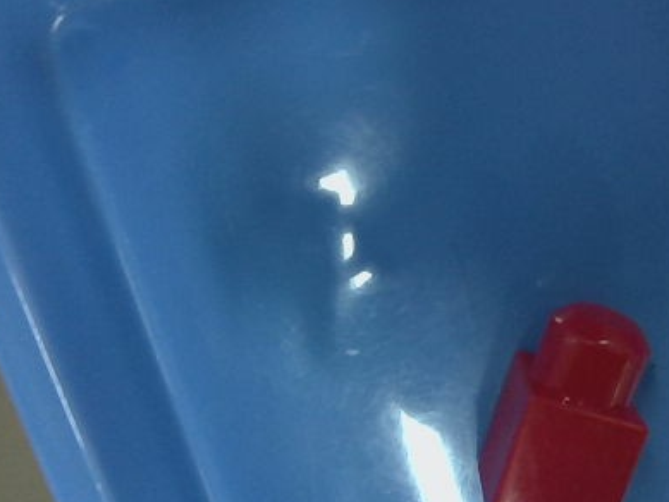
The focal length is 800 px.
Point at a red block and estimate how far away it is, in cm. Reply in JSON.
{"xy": [568, 435], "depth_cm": 19.1}
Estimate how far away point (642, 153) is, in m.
0.20
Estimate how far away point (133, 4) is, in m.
0.19
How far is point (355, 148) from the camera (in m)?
0.20
